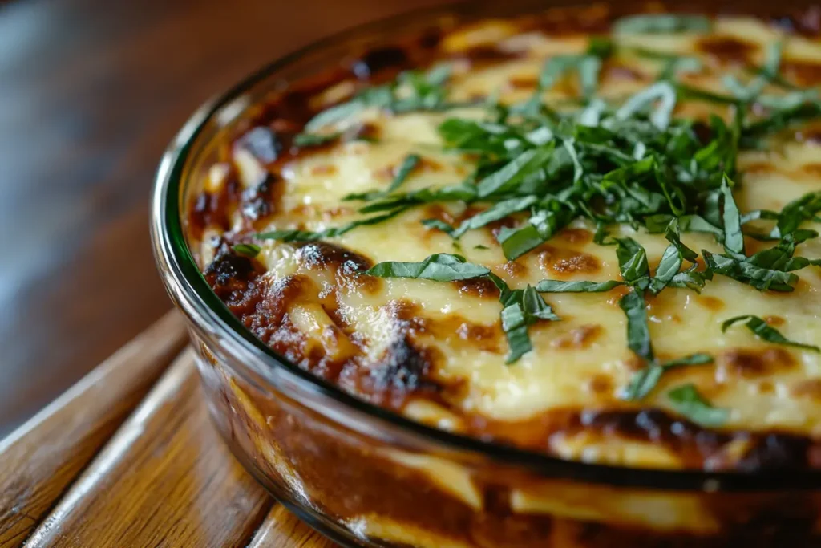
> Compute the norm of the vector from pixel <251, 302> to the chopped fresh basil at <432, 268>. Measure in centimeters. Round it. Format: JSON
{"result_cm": 5}
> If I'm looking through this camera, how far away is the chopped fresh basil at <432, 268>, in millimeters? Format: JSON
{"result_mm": 350}
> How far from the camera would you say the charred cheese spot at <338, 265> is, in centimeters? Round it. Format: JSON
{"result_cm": 36}
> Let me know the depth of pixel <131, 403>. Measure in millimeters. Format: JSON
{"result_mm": 386}
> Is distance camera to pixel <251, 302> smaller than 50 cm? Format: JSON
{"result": true}
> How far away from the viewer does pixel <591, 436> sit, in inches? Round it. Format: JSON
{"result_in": 12}
